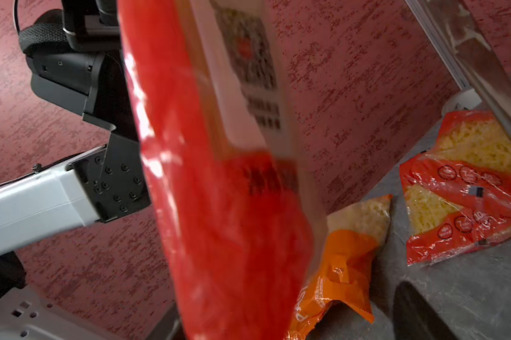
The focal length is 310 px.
> For the orange bag at (340, 276) to end up at the red short-pasta bag at (474, 183), does it shift right or left?
Right.
> The orange bag at (340, 276) is the goal: which vertical direction on screen gets the red short-pasta bag at (474, 183) there?
Down.
> Along the gripper's pointing axis, does a displacement of 30cm bring the fingertips beyond the plane level with the red short-pasta bag at (474, 183)? (Y/N)
Y.
> Is 10cm forward too short, in the sense that the gripper's fingertips would stop short of the orange bag at (340, 276)? (Y/N)
Y.
